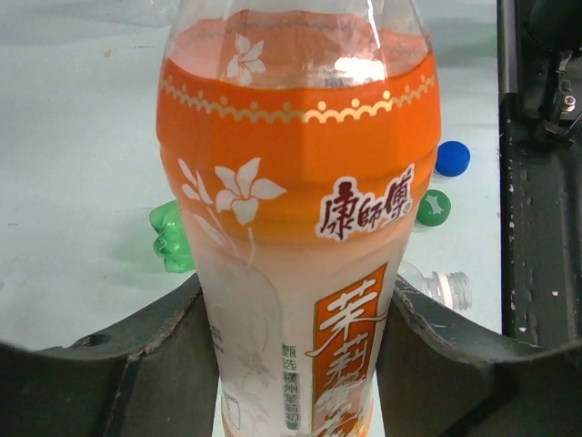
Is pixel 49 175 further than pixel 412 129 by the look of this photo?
Yes

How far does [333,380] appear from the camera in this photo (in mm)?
106

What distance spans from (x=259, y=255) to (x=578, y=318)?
1.009 feet

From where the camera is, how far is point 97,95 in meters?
0.451

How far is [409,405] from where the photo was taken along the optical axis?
0.296 feet

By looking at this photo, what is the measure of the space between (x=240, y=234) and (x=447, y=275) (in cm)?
23.5

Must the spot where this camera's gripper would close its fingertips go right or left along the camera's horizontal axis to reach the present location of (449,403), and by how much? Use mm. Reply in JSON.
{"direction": "right", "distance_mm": 23}

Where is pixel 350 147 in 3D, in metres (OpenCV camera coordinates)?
(0.010, -0.012, 0.064)

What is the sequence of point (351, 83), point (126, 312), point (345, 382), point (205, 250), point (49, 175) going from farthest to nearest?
point (49, 175) → point (126, 312) → point (345, 382) → point (205, 250) → point (351, 83)

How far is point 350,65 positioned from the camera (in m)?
0.063

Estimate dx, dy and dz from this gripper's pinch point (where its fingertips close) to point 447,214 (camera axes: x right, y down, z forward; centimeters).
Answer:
(12.7, -2.1, 17.1)

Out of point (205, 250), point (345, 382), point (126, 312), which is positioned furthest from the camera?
point (126, 312)

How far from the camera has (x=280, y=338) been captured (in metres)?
0.093

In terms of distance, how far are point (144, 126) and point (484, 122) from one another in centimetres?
34.2

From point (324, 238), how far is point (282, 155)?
0.058ft

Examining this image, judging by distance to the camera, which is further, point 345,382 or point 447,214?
point 447,214

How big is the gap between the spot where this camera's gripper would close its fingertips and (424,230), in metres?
0.209

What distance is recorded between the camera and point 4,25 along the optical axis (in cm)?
52.6

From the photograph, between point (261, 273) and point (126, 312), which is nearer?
point (261, 273)

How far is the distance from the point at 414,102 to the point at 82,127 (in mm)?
453

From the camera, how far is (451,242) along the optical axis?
0.320 metres

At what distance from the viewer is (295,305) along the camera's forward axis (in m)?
0.085

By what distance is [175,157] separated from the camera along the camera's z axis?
74mm

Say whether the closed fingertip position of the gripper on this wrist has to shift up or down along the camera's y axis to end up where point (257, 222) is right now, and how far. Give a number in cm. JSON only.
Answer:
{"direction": "up", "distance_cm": 1.7}

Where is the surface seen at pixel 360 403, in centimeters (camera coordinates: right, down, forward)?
(2.3, 6.0, 12.5)

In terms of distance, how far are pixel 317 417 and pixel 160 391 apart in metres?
0.058

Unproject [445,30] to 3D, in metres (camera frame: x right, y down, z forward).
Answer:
(0.160, -0.195, 0.397)
